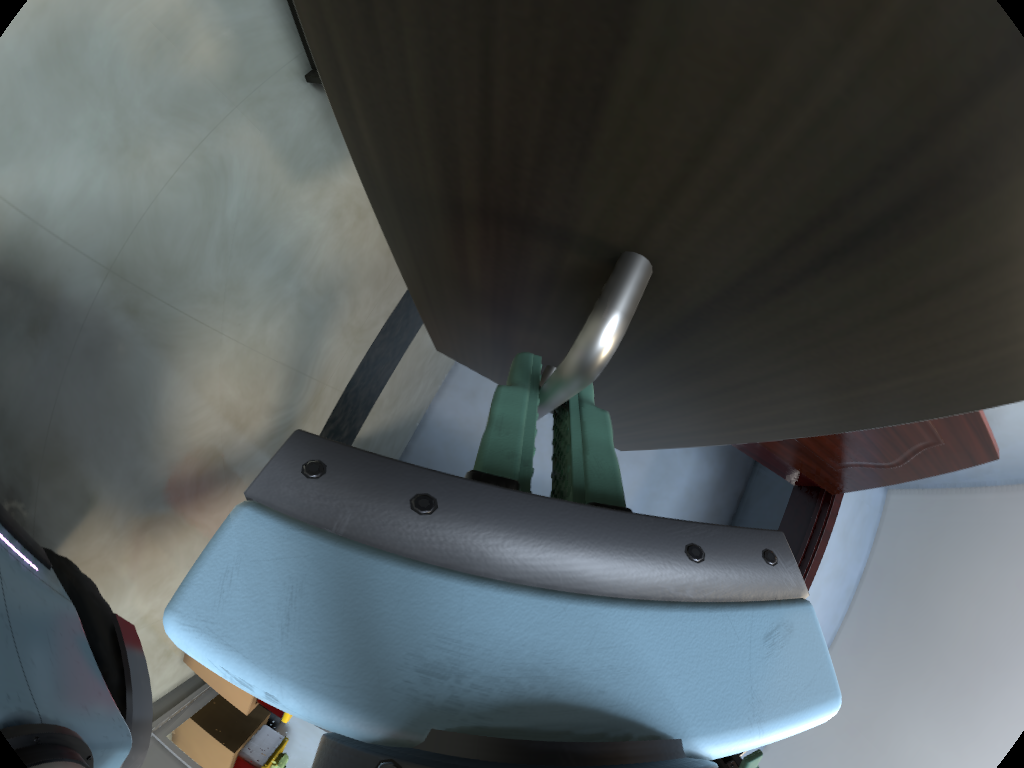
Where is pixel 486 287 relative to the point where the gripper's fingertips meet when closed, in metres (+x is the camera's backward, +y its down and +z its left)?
(0.008, -0.036, 0.025)

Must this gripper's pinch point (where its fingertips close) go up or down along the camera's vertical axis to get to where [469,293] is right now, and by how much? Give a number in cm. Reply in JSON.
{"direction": "up", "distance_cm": 3.8}

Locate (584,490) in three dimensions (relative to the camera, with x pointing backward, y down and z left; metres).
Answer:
(-0.088, 0.026, -0.018)

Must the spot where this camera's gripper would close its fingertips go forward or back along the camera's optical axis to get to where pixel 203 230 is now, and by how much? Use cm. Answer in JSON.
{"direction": "forward", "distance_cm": 23.8}

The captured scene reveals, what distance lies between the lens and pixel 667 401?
0.504 feet

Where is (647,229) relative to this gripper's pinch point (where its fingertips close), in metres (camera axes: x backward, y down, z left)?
(0.081, -0.031, -0.014)

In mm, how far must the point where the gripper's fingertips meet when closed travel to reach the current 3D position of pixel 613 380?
35

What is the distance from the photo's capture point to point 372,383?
1.399m

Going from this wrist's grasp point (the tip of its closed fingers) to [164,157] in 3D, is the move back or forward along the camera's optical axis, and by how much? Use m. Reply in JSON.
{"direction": "forward", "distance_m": 0.106}

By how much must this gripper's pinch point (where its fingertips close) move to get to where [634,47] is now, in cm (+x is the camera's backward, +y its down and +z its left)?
(11.7, -4.6, -0.3)

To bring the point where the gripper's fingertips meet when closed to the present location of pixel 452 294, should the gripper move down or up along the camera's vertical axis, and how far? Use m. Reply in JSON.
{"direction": "up", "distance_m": 0.040}

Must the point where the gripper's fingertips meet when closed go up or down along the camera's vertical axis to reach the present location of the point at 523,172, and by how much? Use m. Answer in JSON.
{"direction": "up", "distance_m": 0.045}

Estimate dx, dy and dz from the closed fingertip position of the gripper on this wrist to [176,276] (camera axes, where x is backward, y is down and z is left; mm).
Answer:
(-229, -159, 516)

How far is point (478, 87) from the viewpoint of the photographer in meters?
0.055

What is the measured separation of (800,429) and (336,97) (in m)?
0.179

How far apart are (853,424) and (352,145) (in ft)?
0.578

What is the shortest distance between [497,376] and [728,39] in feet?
0.878

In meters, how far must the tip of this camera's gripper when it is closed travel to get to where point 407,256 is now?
0.081

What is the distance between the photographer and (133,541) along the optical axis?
0.420 meters

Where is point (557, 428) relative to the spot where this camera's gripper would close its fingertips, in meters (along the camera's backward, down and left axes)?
(0.021, 0.018, -0.001)
